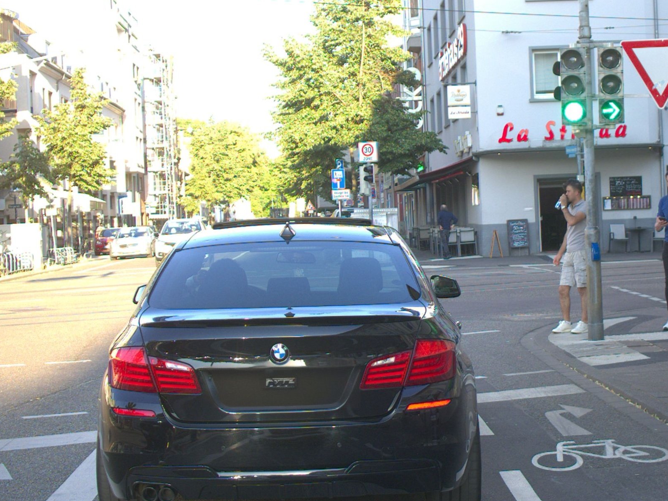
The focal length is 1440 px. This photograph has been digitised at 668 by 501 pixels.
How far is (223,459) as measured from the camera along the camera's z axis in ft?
20.2

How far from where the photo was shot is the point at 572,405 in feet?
35.2

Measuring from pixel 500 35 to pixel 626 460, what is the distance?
36.7m

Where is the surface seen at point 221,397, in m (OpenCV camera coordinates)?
(-0.46, 0.60, 5.90)

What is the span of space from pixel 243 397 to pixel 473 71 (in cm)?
4359

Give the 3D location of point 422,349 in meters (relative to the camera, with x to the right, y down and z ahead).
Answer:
(0.38, 0.42, 6.16)

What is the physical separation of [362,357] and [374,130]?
136 feet

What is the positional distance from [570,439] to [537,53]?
3596 centimetres

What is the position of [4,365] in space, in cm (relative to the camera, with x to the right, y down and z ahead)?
(-345, 119, 1511)

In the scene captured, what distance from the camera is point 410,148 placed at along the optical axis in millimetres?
46737

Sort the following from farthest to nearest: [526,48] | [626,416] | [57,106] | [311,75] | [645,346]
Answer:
[57,106] > [311,75] > [526,48] > [645,346] > [626,416]

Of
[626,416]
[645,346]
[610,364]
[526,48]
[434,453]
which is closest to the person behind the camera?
[434,453]

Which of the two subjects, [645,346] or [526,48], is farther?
[526,48]

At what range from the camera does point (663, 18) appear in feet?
145

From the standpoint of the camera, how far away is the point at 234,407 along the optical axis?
6143 millimetres

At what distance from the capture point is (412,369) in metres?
6.17

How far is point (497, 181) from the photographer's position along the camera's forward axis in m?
44.2

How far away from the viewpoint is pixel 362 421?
20.2 ft

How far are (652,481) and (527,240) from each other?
1438 inches

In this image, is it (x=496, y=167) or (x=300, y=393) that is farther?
(x=496, y=167)

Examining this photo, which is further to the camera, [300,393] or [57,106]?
[57,106]

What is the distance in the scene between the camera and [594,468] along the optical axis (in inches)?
325

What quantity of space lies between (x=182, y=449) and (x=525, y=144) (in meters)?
38.9
